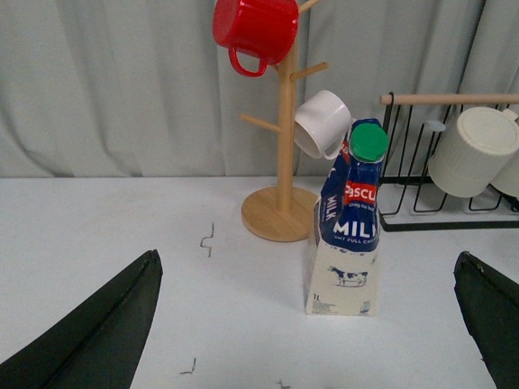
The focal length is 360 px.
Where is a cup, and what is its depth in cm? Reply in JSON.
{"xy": [255, 20], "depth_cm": 35.5}
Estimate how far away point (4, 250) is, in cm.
47.4
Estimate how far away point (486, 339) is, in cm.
8.7
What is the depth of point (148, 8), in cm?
45.6
